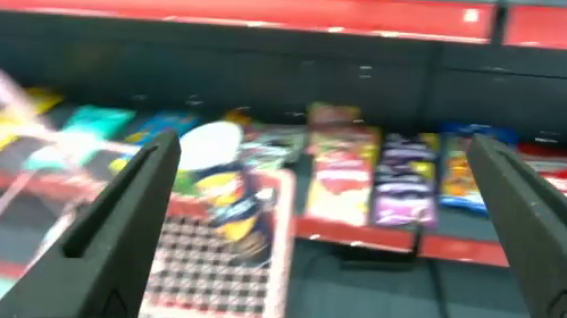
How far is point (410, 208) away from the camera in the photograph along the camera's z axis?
0.672m

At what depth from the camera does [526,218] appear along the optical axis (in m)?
0.089

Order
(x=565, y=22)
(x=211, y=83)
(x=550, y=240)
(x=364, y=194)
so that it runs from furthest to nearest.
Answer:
(x=211, y=83)
(x=364, y=194)
(x=565, y=22)
(x=550, y=240)

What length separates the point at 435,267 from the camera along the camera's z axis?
102.0 cm

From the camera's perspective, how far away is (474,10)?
37.7 cm

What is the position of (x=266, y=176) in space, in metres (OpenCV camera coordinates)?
(-0.020, 0.024, 0.489)

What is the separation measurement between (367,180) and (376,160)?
8.0 cm

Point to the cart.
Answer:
(208, 285)

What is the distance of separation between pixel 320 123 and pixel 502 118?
0.397 meters

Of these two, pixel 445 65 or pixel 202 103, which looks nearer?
pixel 445 65

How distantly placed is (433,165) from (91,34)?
80.6cm

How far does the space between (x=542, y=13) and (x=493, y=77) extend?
1.305ft

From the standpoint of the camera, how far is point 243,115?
3.039 feet

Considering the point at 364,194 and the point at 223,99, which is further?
the point at 223,99

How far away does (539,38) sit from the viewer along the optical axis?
0.371m

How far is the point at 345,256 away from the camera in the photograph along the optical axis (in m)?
1.021

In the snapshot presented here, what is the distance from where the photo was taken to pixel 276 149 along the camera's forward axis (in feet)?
2.549

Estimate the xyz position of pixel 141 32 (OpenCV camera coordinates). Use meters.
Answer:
(-0.309, -0.278, 0.831)
